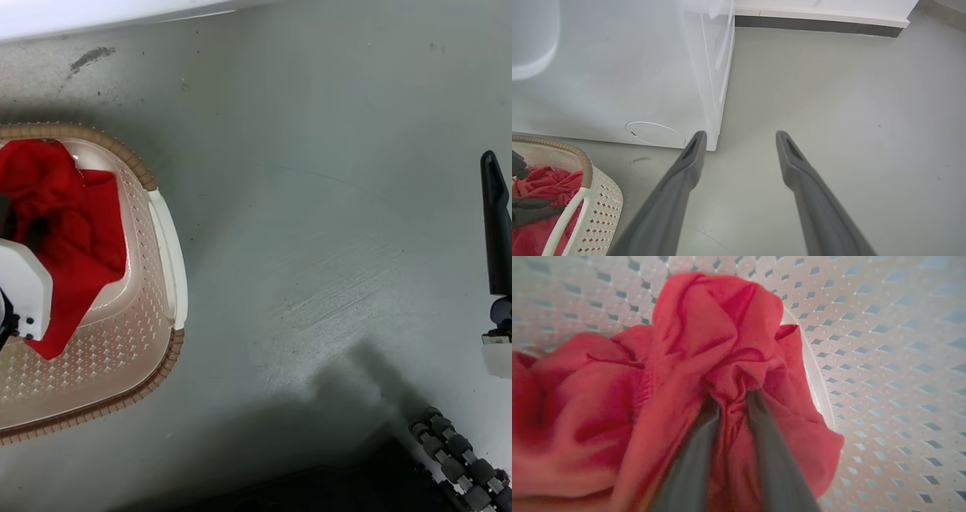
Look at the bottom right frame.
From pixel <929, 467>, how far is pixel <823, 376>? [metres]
roughly 0.101 metres
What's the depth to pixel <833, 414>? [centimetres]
About 18.2 centimetres from the camera.
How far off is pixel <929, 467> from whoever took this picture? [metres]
The depth is 0.112 metres.
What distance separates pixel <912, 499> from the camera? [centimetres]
The depth is 11.8 centimetres.
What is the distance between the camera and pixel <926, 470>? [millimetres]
Approximately 113 millimetres.
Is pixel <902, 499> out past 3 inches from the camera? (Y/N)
Y
